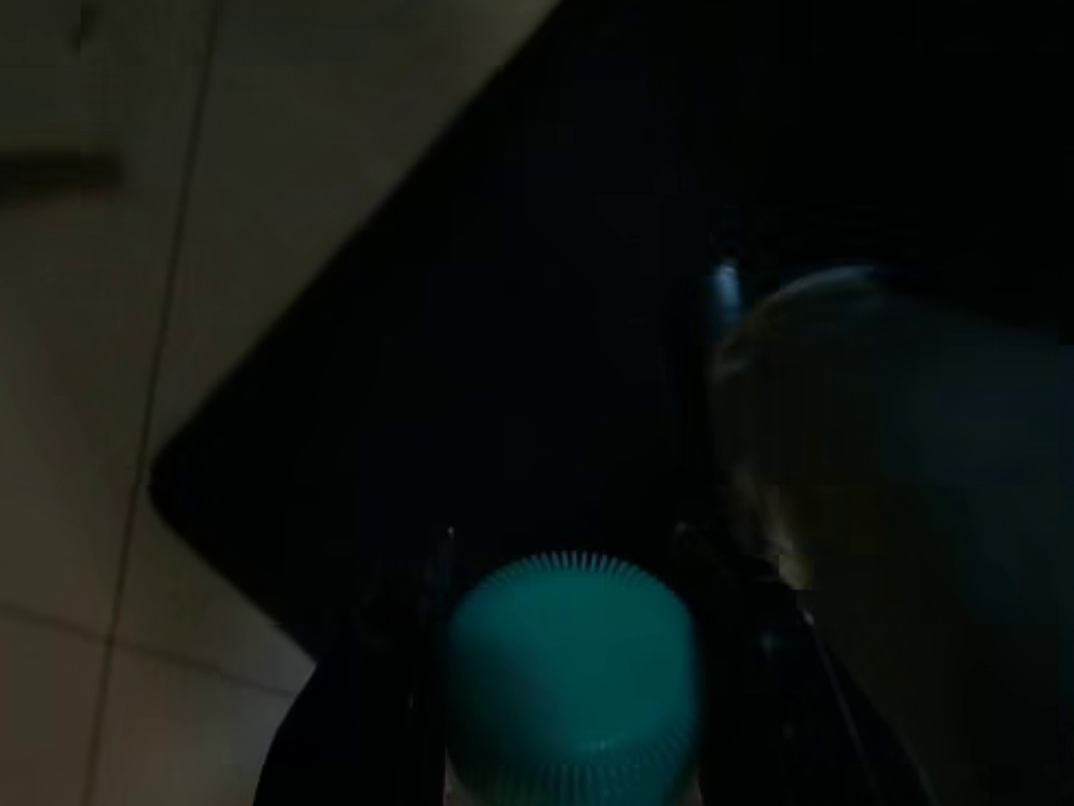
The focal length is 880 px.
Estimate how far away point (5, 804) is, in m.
0.829
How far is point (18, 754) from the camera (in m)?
0.826
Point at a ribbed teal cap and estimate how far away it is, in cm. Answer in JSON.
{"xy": [570, 647], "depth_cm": 8.6}
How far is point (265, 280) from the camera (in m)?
0.656
